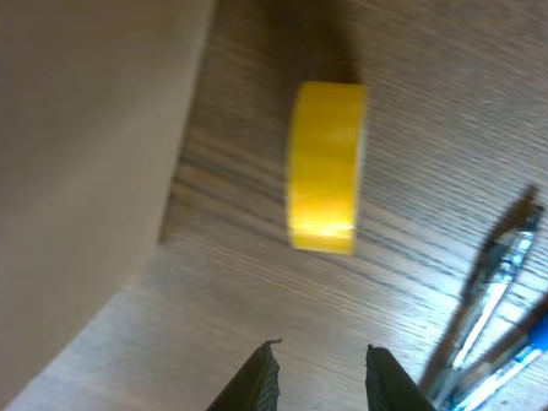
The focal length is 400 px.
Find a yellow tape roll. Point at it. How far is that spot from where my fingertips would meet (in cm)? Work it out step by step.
Where the fingertips would meet: pixel (322, 365), depth ≈ 9.5 cm
Yellow tape roll: pixel (329, 118), depth ≈ 11.3 cm
Forward = object depth - fingertip depth = 11.3 - 9.5 = 1.8 cm
Right of the fingertips ≈ 0.2 cm
Down from the fingertips ≈ -6.3 cm
Distance = √(forward² + right² + down²) = √(1.8² + 0.2² + (-6.3)²) = 6.6 cm
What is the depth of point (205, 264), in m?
0.199
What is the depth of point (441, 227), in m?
0.168
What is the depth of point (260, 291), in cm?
20.2
